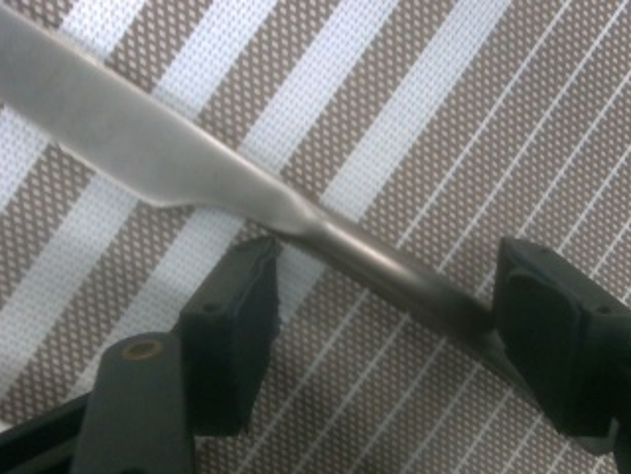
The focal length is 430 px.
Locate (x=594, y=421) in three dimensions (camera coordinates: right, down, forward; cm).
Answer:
(4.7, 3.1, 6.8)

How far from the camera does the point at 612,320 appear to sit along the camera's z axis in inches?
2.45

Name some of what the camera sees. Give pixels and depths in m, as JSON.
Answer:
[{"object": "knife", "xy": [176, 168], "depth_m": 0.107}]

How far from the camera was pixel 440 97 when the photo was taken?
0.111 m

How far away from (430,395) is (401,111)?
0.259 ft

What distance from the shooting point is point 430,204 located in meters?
0.114

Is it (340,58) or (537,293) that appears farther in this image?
(340,58)

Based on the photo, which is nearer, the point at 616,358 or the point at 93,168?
the point at 616,358

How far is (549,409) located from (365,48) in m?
0.091

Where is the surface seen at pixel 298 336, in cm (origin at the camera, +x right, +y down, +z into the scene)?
(-0.4, 2.6, 11.5)

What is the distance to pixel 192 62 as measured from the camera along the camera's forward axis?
0.105m

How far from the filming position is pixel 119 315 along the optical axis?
4.37 inches

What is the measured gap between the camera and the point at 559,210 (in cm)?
11.7

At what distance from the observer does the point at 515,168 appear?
115 mm

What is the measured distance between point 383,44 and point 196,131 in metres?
0.052

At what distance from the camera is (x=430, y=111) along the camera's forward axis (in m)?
0.111

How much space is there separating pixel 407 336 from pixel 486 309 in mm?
23
